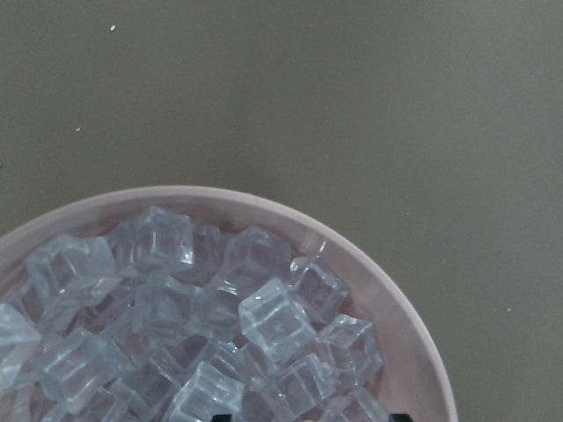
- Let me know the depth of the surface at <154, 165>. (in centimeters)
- In camera coordinates, the surface at <154, 165> has a depth of 23.2 cm.
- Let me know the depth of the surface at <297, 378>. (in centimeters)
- In camera coordinates, the surface at <297, 378> has a depth of 17.7 cm.
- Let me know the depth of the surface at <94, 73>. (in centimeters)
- In camera coordinates, the surface at <94, 73> has a depth of 22.9 cm.
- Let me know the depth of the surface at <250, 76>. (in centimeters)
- In camera coordinates, the surface at <250, 76> has a depth of 23.9 cm.
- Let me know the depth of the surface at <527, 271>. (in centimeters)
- In camera coordinates, the surface at <527, 271> has a depth of 25.5 cm.
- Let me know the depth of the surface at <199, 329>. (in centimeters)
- In camera coordinates, the surface at <199, 329> has a depth of 17.2 cm.
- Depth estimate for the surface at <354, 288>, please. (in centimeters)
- The surface at <354, 288> is at a depth of 17.3 cm.
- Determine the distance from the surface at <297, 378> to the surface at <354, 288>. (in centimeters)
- The surface at <354, 288> lies at a distance from the surface at <297, 378> of about 4.7 cm.
